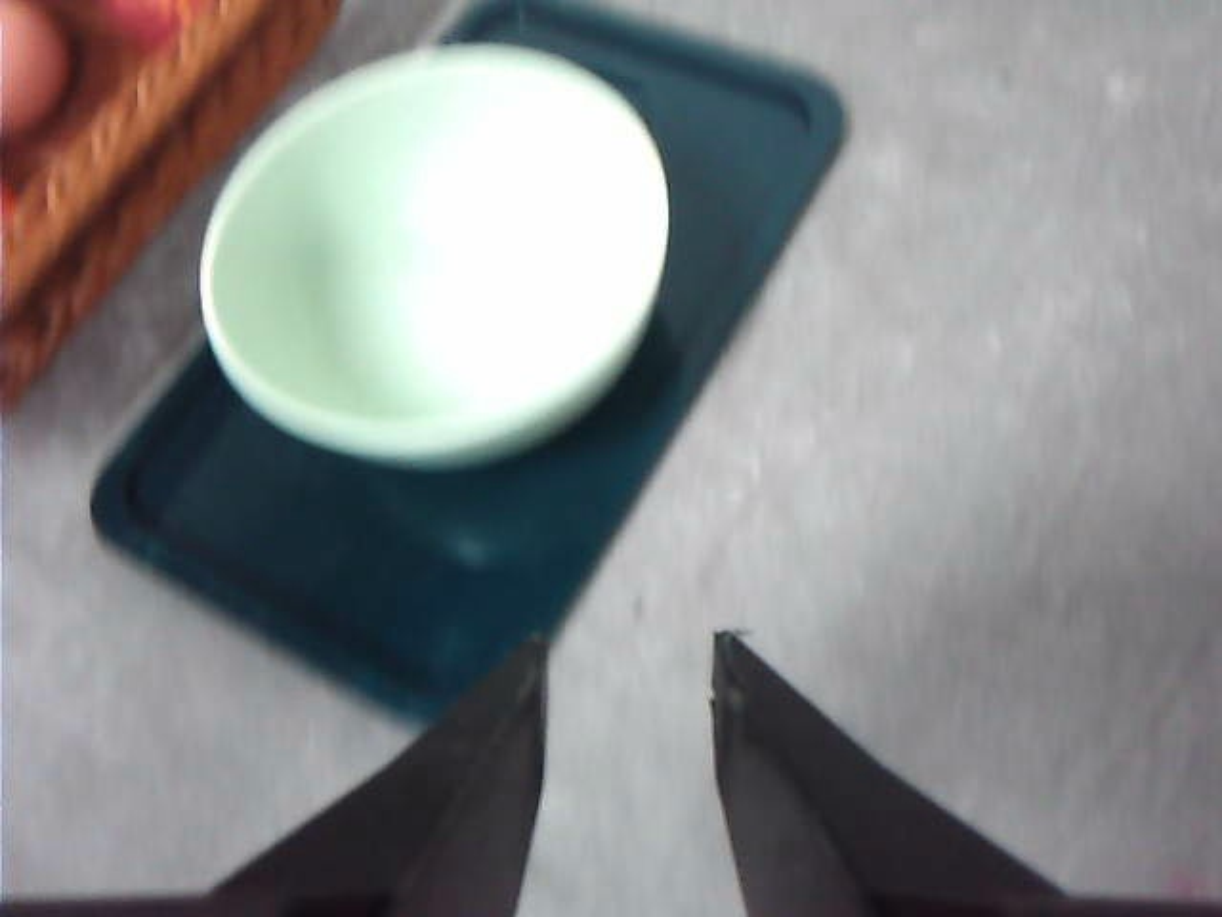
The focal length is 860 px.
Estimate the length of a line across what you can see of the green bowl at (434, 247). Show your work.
Physical size ≈ 13.2 cm
Opposite edges: (212, 216), (655, 286)
Size in pixels = √((655 − 212)² + (286 − 216)²) = 448 px
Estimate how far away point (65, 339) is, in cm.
31.4
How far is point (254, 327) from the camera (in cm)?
25.0
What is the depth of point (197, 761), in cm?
25.5
